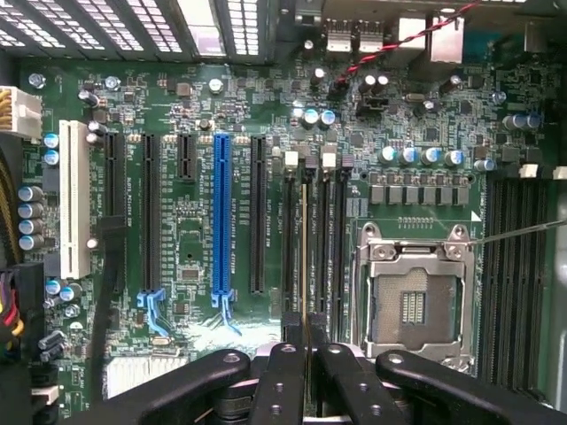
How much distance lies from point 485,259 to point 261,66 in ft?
0.589

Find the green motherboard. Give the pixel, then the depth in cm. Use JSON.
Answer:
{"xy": [194, 221], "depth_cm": 20.5}

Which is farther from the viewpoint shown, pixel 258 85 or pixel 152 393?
pixel 258 85

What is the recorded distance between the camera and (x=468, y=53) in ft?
0.673

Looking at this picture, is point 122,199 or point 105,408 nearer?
point 105,408

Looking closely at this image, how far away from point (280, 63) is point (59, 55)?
124mm

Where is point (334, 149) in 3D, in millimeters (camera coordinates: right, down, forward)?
(30, -39, 202)

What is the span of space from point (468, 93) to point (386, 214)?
89mm

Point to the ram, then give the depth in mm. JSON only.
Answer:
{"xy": [305, 257], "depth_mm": 207}

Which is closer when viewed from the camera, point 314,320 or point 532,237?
point 314,320

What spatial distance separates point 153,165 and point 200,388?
0.461 feet

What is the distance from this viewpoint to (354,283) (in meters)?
0.210

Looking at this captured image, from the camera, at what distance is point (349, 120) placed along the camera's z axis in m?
0.207

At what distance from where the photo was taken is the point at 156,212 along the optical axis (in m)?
0.201

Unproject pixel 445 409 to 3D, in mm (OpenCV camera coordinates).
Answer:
(41, 49, 88)

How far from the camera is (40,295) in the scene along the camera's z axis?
19.5cm

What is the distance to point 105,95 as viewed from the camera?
19.9 cm

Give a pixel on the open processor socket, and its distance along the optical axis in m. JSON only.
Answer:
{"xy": [413, 306], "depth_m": 0.214}

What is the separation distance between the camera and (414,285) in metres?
0.211

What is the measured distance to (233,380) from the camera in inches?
3.69
